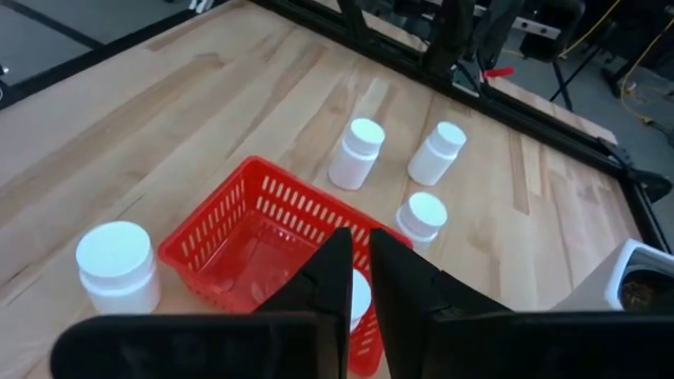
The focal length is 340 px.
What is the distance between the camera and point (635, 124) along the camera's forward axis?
2996 mm

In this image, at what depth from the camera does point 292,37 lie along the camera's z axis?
545mm

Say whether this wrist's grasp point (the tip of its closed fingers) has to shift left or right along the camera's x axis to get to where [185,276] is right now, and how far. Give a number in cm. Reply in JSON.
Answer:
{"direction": "left", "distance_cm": 10.5}

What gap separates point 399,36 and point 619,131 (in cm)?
315.3

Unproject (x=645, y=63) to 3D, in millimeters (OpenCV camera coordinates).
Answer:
(3163, -1278, 3461)

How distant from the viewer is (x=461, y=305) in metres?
0.06

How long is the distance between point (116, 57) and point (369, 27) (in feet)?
1.30

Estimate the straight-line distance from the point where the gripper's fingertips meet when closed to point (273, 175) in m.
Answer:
0.19

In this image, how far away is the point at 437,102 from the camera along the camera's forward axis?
55.1 centimetres

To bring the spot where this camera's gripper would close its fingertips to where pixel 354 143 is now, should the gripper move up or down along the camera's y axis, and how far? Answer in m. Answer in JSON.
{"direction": "up", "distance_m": 0.062}

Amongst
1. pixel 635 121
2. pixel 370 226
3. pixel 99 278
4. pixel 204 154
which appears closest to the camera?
pixel 99 278

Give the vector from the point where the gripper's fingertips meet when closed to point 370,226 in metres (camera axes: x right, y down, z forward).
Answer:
(0.018, 0.012, 0.172)

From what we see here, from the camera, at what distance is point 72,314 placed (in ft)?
0.73

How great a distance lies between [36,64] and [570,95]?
11.823ft

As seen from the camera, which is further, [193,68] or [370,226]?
[193,68]

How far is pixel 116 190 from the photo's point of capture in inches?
11.40

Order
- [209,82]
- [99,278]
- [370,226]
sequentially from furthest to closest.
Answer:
[209,82] > [370,226] > [99,278]

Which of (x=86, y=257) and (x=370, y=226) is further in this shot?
(x=370, y=226)

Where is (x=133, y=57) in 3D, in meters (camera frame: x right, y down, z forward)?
(-0.238, -0.156, 0.401)

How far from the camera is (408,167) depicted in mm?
424

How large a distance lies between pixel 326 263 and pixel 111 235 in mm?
171

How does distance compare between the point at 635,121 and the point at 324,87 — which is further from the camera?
the point at 635,121

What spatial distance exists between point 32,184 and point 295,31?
425mm

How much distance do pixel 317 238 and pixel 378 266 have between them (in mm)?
220

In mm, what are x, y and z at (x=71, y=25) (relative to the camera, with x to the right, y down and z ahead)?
(-1328, -822, 1708)

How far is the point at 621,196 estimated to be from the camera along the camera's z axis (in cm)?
54.1

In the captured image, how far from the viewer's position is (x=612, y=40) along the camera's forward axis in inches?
127.89
